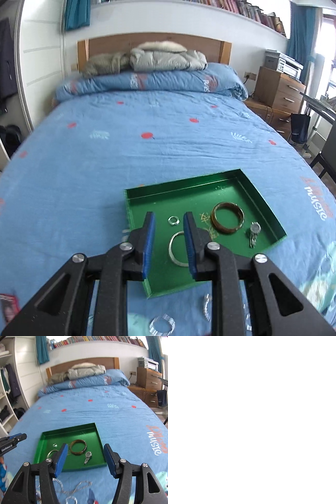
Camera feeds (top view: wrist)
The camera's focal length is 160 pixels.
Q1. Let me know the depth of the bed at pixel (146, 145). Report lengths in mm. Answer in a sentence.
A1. The bed at pixel (146, 145) sits about 506 millimetres away.

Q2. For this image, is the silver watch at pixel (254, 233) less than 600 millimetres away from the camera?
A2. yes

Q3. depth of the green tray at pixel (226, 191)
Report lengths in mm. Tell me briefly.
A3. Approximately 375 millimetres.

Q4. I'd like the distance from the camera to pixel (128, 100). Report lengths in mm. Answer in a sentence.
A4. Pixel (128, 100) sits about 860 millimetres away.

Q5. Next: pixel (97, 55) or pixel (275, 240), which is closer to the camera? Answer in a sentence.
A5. I'd say pixel (275, 240).

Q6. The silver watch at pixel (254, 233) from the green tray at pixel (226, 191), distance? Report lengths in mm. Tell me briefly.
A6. roughly 133 millimetres

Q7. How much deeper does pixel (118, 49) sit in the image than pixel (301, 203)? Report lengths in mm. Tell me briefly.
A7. 823 millimetres.

